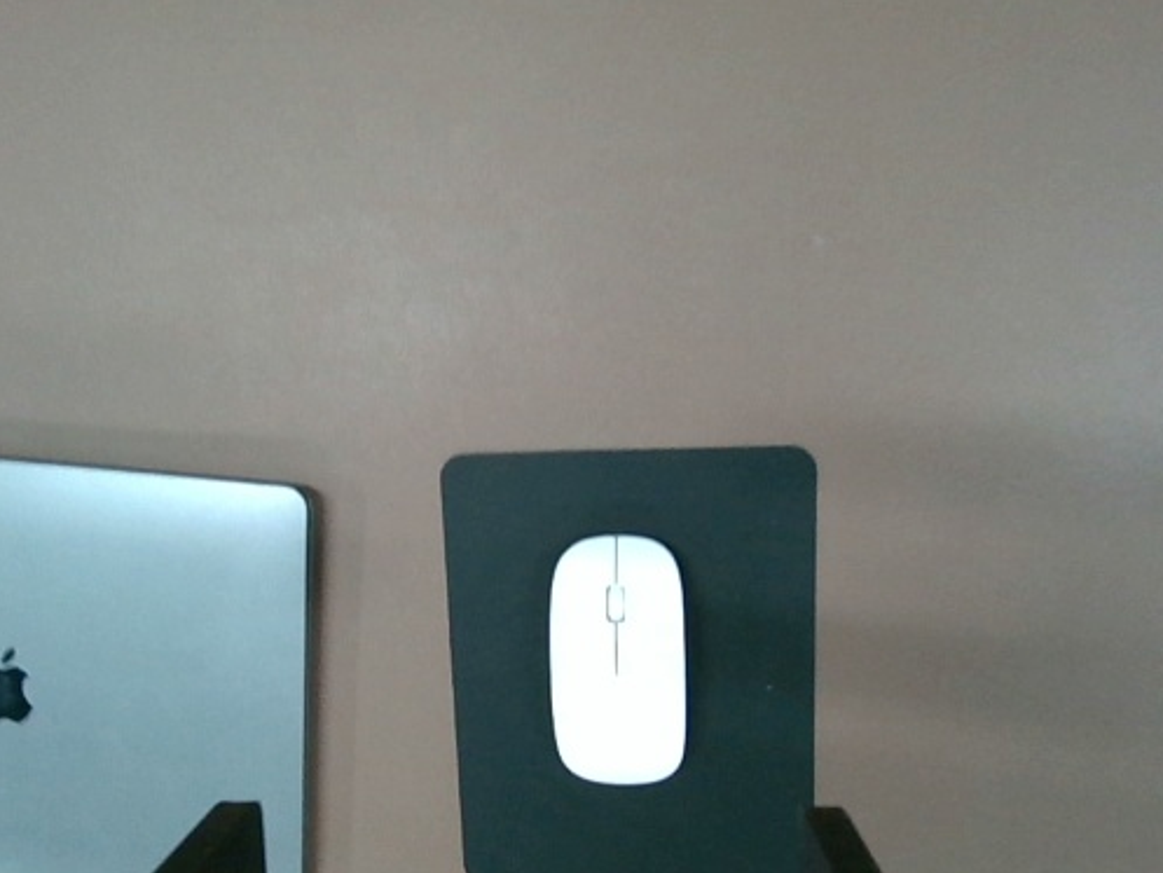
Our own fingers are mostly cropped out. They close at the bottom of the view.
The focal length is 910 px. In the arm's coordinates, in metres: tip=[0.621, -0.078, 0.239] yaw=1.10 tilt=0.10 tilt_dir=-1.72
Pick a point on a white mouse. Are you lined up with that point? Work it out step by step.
White mouse: pixel (614, 593)
Where the gripper would land: (615, 593)
Gap right in the picture ≈ 0.000 m
Gap up in the picture ≈ 0.001 m
Picture right, in the arm's axes = (cos(yaw), sin(yaw)) = (cos(1.10), sin(1.10)) = (0.454, 0.891)
Picture up, in the arm's axes = (-sin(yaw), cos(yaw)) = (-0.891, 0.454)
Move = gap right × picture right + gap up × picture up = 0.000 × (0.454, 0.891) + 0.001 × (-0.891, 0.454) = (-0.001, 0.000) m
New position = tip + move = (0.621, -0.078) + (-0.001, 0.000) = (0.620, -0.078) m
Length of the move = √((-0.001)² + 0.000²) = 0.001 m
Lined up (within 0.02 m)? 0.001 < 0.02, so yes
